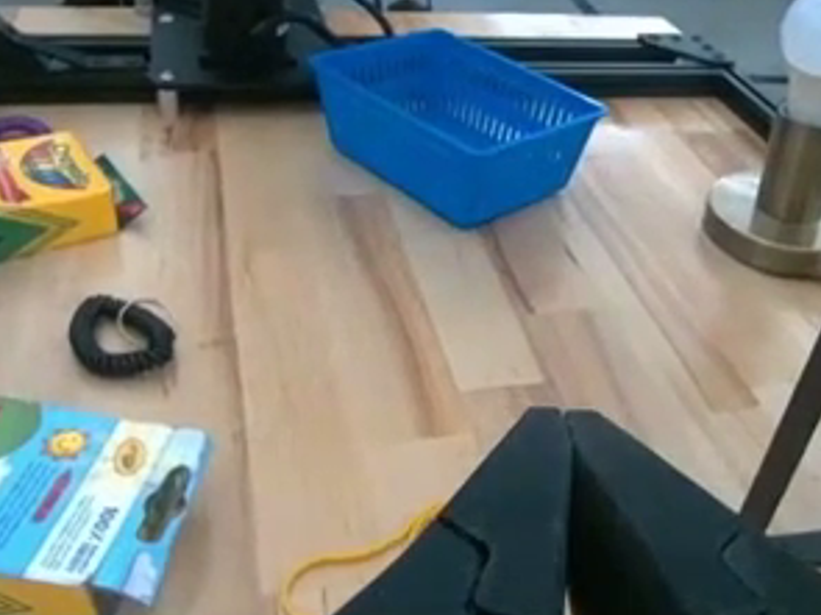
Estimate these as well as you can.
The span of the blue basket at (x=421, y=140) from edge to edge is 16.8 centimeters.
